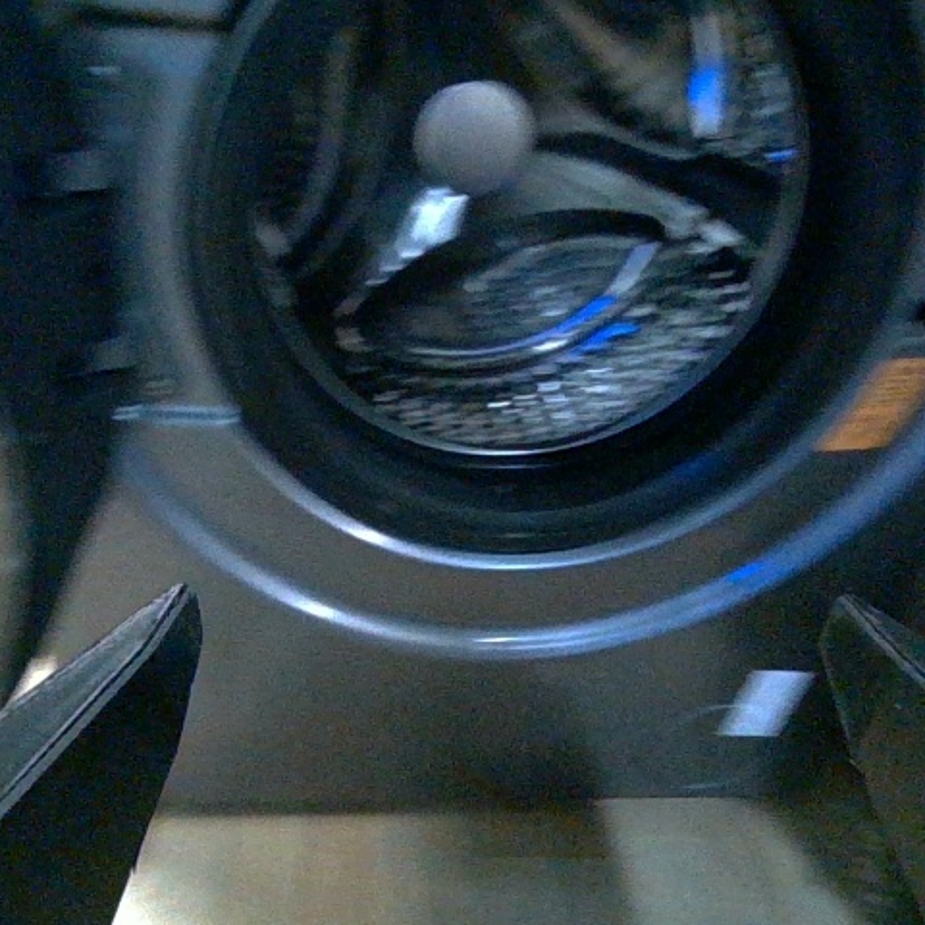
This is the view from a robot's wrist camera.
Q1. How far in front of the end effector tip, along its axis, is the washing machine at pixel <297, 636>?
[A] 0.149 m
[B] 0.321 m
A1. B

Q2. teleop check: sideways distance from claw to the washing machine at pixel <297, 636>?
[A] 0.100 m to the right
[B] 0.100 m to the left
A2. B

